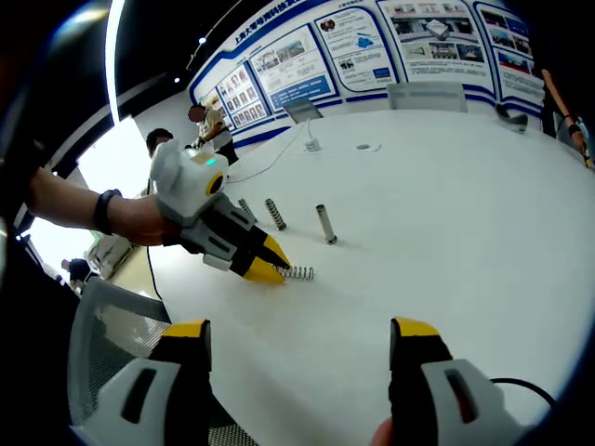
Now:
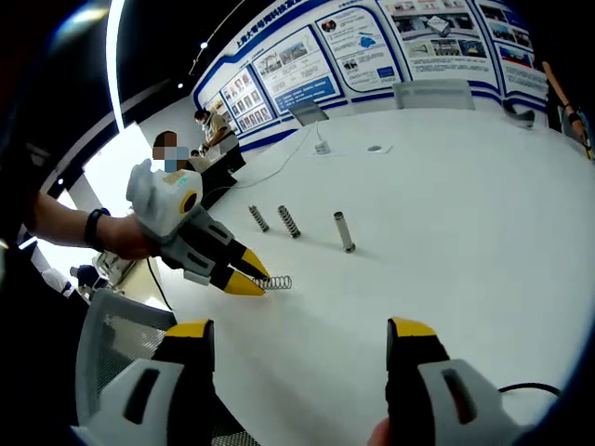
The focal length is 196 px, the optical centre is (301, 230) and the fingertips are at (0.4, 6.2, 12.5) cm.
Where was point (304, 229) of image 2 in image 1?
[290, 221]
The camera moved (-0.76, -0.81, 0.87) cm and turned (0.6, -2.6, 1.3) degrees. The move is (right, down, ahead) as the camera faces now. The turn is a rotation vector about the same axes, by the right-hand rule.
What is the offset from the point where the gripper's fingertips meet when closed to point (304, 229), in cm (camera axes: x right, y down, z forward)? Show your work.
Same point in image 1: (290, 221)
Lens distortion: small
Without the rotation = (290, 221) rotated by (-0.6, 2.6, -1.3) degrees = (299, 223)
Shift in y = 223 - 229 = -6 px, too small to triangulate
Depth: about 32.2 cm
Right of the camera = (x - centre x) * depth / focal length = (304 - 301) * 32.2 / 196 = 0.5 cm
Down from the camera = (y - centre y) * depth / focal length = (229 - 230) * 32.2 / 196 = -0.2 cm
Offset = (right, down, depth) - fingertips = (0.5, -0.2, 32.2) - (0.4, 6.2, 12.5) = (0.1, -6.4, 19.7) cm
If I closed now, would that point be between the fingertips? no
